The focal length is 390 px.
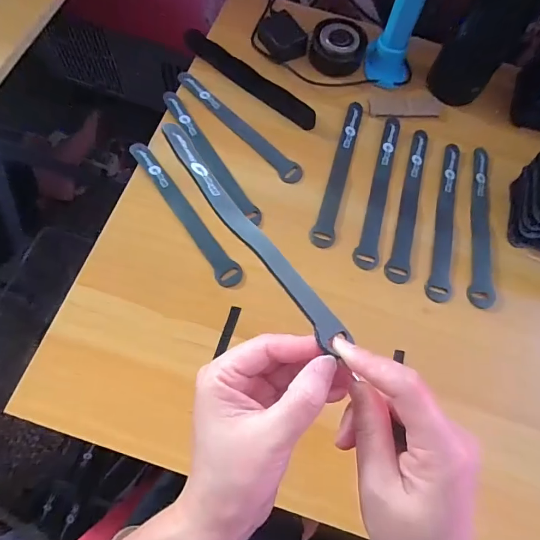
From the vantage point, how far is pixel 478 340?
382mm

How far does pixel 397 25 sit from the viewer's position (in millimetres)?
491

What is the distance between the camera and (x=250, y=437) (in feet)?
0.638

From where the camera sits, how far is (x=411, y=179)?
0.459m

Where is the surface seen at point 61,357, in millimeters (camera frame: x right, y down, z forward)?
(-184, 77, 342)

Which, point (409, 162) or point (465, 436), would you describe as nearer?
point (465, 436)

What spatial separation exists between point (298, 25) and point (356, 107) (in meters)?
0.152

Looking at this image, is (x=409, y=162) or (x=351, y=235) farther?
(x=409, y=162)

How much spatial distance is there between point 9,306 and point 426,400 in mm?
810

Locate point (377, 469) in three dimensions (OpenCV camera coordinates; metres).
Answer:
(0.054, 0.101, 0.196)

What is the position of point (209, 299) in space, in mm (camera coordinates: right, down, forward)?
(-63, 31, 399)

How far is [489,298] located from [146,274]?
35.0 centimetres

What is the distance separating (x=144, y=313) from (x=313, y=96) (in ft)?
1.134

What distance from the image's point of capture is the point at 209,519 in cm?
18.9

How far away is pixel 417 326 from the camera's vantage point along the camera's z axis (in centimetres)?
38.2

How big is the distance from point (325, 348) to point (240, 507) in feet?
0.289

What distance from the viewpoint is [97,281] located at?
0.374 meters

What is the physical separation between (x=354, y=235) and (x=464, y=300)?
0.130 meters

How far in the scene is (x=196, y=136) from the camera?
45.8 cm

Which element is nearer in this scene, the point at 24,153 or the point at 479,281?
the point at 479,281

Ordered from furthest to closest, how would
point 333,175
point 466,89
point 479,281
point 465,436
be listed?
point 466,89, point 333,175, point 479,281, point 465,436

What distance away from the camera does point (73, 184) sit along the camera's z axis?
0.956 m

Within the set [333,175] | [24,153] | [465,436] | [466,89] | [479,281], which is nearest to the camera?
[465,436]
